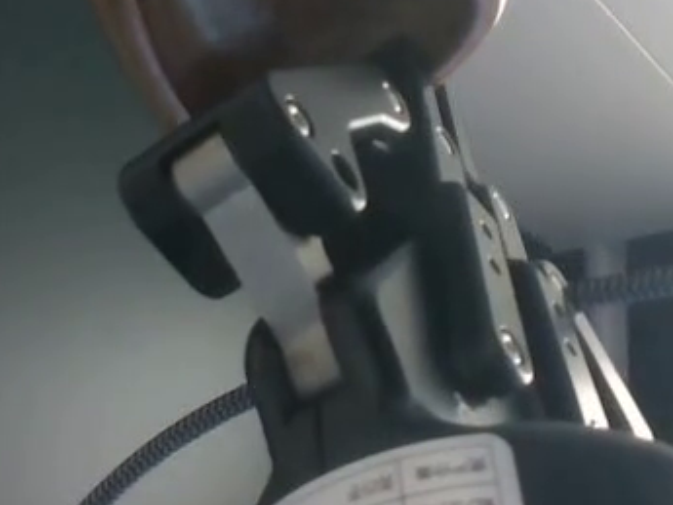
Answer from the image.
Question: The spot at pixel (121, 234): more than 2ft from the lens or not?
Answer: yep

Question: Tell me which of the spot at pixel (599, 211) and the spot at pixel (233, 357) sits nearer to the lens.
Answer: Between the spot at pixel (599, 211) and the spot at pixel (233, 357), the one more in the foreground is the spot at pixel (233, 357).

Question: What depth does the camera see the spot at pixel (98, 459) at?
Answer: The spot at pixel (98, 459) lies at roughly 4.2ft from the camera.

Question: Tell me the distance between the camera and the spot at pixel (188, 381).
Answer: Looking through the camera, the spot at pixel (188, 381) is about 4.7ft away.

